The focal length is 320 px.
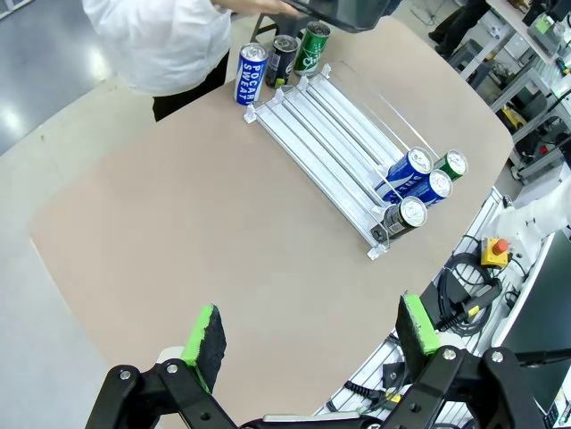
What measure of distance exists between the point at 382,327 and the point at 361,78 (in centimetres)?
58.6

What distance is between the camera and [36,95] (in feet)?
4.72

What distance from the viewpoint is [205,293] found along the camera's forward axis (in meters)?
0.51

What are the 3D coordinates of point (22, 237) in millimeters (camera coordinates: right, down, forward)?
(-1272, 92, 1202)

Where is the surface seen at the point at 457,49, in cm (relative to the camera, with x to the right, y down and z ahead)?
(151.8, -148.2, 229.4)

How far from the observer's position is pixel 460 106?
81.9 cm

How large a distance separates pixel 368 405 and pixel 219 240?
0.49 meters

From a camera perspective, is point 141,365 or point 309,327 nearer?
point 141,365

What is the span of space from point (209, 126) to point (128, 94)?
1308 mm

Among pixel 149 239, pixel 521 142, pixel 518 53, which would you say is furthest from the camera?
pixel 518 53

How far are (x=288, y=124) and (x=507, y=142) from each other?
28.26 inches

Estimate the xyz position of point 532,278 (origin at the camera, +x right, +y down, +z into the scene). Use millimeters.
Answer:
(787, 191, 804)

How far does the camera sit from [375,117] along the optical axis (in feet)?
2.34

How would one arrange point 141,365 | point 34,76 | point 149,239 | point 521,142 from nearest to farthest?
point 141,365
point 149,239
point 34,76
point 521,142

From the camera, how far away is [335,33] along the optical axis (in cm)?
79.1

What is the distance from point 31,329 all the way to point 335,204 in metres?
1.43

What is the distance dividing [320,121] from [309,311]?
386 millimetres

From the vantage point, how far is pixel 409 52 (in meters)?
0.85

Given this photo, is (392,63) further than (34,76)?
No

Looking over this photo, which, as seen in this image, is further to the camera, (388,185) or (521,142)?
(521,142)

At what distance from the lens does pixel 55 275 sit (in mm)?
458

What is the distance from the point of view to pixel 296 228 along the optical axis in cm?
58.1

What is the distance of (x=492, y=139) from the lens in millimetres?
809
